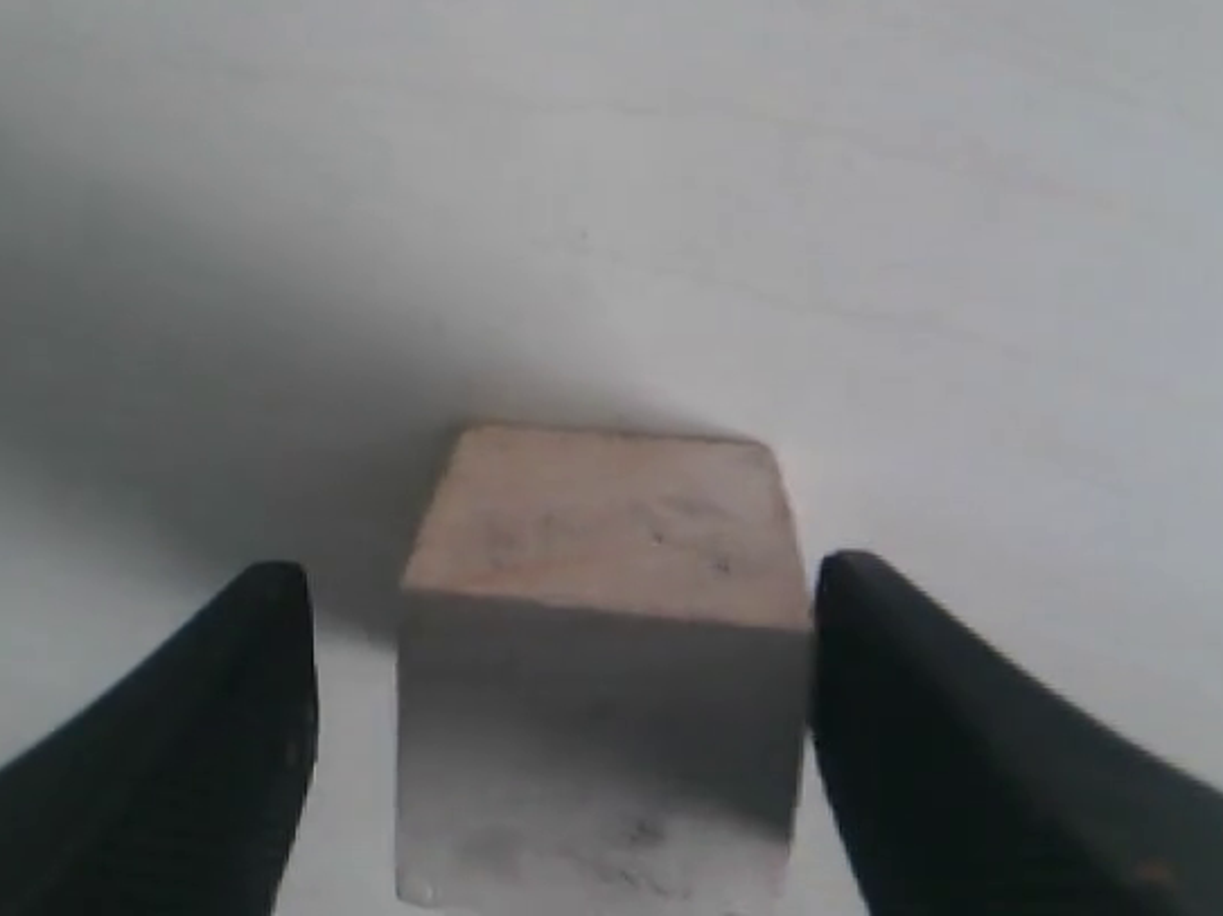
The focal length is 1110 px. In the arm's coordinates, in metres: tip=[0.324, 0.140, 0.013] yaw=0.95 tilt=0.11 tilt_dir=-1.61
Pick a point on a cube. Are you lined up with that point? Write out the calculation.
Cube: pixel (610, 659)
Going straight down, the gripper lands at: (564, 645)
Error right in the picture ≈ 0.005 m
Error up in the picture ≈ 0.008 m
Picture right, in the arm's axes = (cos(yaw), sin(yaw)) = (cos(0.95), sin(0.95)) = (0.582, 0.813)
Picture up, in the arm's axes = (-sin(yaw), cos(yaw)) = (-0.813, 0.582)
Move = error right · picture right + error up · picture up = 0.005 · (0.582, 0.813) + 0.008 · (-0.813, 0.582) = (-0.004, 0.009) m
Target = tip + move = (0.324, 0.140) + (-0.004, 0.009) = (0.320, 0.149) m
Distance to move = √((-0.004)² + 0.009²) = 0.010 m
Lined up (within 0.02 m)? 0.010 < 0.02, so yes
